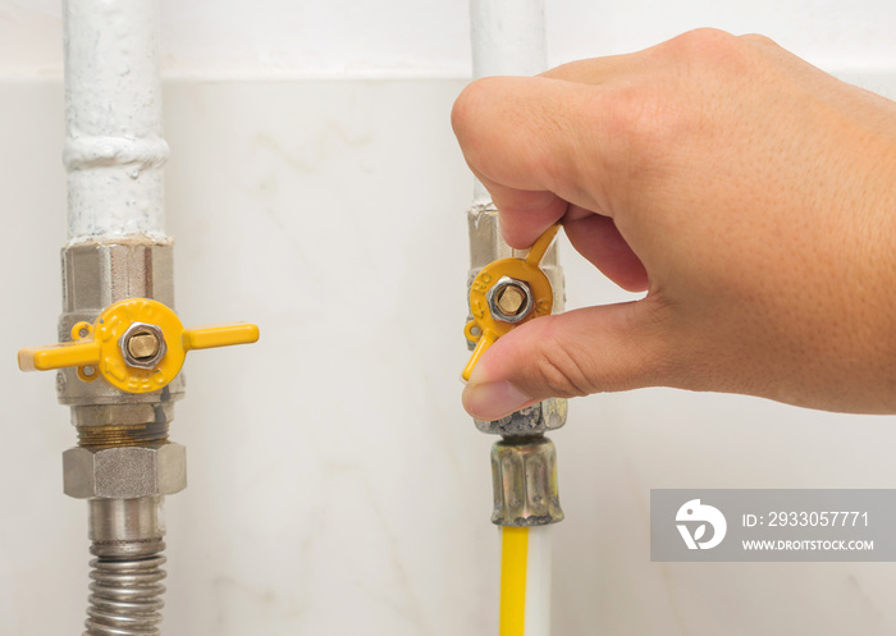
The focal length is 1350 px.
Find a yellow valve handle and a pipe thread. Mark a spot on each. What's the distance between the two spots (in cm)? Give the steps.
Yellow valve handle: pixel (132, 344), depth ≈ 36.1 cm
Pipe thread: pixel (122, 435), depth ≈ 37.7 cm
Difference across the image ≈ 2.7 cm
Depth difference = 37.7 - 36.1 = 1.6 cm
Distance = √(difference across the image² + depth difference²) = √(2.7² + 1.6²) = 3.1 cm
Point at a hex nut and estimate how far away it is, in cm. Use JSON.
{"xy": [124, 471], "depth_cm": 37.7}
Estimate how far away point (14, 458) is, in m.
0.427
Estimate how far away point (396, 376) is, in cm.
44.4
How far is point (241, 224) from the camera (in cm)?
44.1
